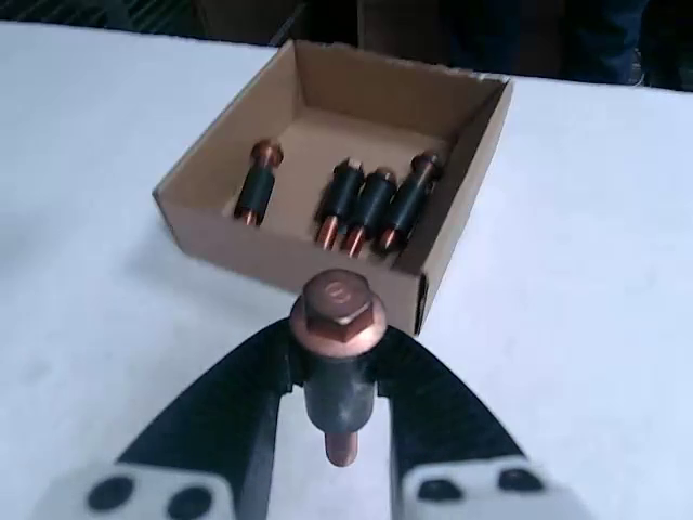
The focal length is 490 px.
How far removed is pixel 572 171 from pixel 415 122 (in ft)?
0.353

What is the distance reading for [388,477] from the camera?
21.4 cm

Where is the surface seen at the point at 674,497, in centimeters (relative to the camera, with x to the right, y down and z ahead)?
(13.1, 9.8, 20.1)

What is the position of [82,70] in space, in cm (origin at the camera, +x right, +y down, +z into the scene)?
(-24.1, -16.6, 43.0)

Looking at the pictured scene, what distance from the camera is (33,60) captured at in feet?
1.473

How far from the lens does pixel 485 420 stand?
3.73 inches

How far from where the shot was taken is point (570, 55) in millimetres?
853

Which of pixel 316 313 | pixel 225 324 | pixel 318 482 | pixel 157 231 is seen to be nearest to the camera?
pixel 316 313

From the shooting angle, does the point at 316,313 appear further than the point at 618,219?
No

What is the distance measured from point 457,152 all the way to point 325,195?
8.7 centimetres

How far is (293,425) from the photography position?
231mm

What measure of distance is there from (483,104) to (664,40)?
1.420 metres

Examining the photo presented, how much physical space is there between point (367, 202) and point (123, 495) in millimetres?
226

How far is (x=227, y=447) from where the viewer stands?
0.282 feet

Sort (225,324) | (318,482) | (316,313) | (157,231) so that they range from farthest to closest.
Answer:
1. (157,231)
2. (225,324)
3. (318,482)
4. (316,313)

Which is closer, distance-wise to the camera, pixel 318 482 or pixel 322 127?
pixel 318 482

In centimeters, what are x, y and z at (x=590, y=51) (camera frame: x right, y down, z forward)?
(39.0, -34.9, 82.0)

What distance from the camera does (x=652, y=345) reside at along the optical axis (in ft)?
0.793

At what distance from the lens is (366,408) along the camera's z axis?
0.141 m

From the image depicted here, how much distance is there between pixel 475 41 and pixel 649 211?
0.604m

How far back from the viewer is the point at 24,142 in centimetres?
37.4

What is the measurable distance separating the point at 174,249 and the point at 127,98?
17.8 cm

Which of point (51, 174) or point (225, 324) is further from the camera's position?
point (51, 174)
